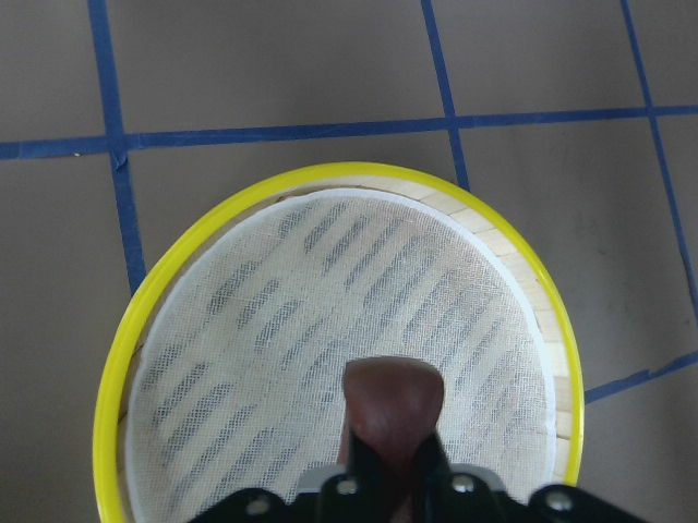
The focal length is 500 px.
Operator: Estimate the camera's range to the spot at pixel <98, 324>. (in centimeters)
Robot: Measured from the camera, the spot at pixel <98, 324> is 28.5 cm away.
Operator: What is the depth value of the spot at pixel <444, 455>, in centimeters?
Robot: The spot at pixel <444, 455> appears at a camera distance of 13.0 cm.
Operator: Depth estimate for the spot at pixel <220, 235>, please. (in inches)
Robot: Along the camera's viewing axis, the spot at pixel <220, 235> is 8.6 in out.
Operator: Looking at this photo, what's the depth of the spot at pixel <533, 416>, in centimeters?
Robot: From the lens, the spot at pixel <533, 416> is about 26.8 cm away.
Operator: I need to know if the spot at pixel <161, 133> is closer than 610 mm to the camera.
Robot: Yep
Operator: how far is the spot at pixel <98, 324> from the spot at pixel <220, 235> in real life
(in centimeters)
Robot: Taking depth into account, the spot at pixel <220, 235> and the spot at pixel <98, 324> are 11.9 cm apart.
